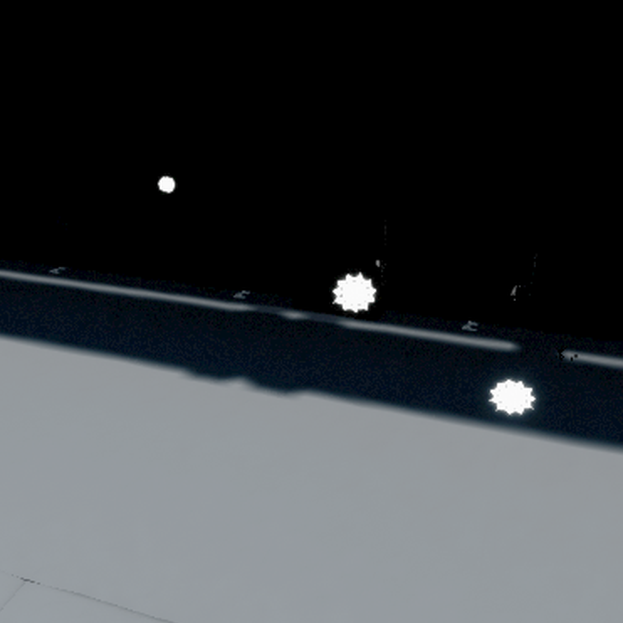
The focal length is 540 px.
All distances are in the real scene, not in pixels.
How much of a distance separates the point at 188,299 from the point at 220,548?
3372 millimetres

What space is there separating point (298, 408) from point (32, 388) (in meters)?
2.37

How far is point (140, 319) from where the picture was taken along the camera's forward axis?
231 inches

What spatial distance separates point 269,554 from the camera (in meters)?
3.22

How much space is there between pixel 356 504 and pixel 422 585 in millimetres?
698

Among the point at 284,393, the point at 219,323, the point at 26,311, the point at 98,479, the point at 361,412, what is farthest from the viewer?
the point at 26,311

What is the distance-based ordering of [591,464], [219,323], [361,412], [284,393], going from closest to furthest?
[591,464], [361,412], [284,393], [219,323]

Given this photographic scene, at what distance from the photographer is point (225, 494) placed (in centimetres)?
366

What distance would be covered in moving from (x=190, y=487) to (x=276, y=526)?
28.3 inches

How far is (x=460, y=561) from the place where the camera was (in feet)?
9.94

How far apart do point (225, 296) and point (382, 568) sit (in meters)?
3.81

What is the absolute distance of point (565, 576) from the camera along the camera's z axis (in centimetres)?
288

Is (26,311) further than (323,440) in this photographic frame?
Yes

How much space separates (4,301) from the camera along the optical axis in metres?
6.44

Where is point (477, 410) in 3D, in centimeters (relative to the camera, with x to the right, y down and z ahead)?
(135, 82, 418)

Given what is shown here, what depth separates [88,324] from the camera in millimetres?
5846

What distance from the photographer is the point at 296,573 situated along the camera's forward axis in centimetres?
308

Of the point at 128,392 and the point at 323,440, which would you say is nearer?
the point at 323,440

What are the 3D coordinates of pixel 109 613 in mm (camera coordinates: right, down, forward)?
(-1086, 1664, 2969)

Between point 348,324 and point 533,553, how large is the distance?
2.92 meters

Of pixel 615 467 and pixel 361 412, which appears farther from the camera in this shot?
pixel 361 412

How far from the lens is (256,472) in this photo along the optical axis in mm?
3800

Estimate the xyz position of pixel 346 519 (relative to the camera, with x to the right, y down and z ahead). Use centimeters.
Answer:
(24, 136, 339)
